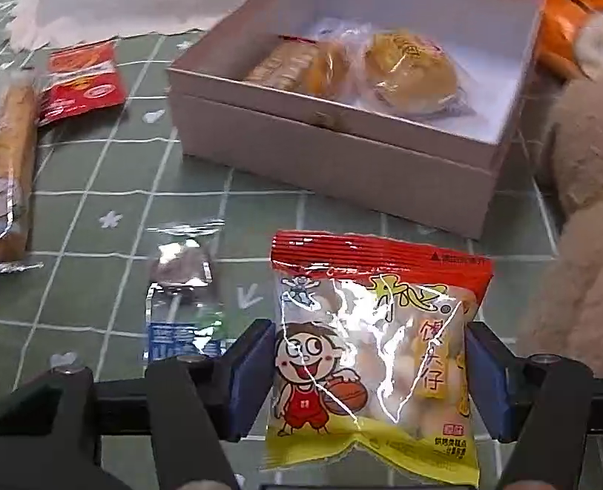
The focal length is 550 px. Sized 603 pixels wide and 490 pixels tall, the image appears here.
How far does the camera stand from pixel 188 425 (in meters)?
0.075

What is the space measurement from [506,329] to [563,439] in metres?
0.205

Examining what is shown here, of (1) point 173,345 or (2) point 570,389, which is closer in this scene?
(2) point 570,389

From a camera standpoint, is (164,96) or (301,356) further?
(164,96)

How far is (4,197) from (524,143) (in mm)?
335

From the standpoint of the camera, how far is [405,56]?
35.0 centimetres

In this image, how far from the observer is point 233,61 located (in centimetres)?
37.1

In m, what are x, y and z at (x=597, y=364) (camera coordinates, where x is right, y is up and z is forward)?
(0.090, -0.039, 0.150)

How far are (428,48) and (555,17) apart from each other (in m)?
0.104

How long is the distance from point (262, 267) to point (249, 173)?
0.074 metres

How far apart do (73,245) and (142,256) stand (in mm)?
50

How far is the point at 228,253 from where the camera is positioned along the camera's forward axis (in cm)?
30.6

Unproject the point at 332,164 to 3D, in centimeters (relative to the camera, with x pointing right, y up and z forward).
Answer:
(1.7, 4.4, 30.4)

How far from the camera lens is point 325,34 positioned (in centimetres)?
43.9

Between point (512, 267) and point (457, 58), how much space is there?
20.1 cm

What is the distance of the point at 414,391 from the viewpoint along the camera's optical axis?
0.121 m

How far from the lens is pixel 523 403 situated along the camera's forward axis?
3.50 inches

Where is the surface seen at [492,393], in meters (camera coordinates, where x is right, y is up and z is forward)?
(0.036, -0.029, 0.100)

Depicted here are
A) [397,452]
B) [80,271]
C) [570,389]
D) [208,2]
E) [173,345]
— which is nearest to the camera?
[570,389]

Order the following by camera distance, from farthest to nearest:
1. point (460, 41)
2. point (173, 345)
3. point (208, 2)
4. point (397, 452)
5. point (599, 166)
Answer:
1. point (208, 2)
2. point (460, 41)
3. point (173, 345)
4. point (599, 166)
5. point (397, 452)

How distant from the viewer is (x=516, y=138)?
1.132 ft

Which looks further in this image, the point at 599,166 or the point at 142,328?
the point at 142,328

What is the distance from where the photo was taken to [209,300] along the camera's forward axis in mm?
288
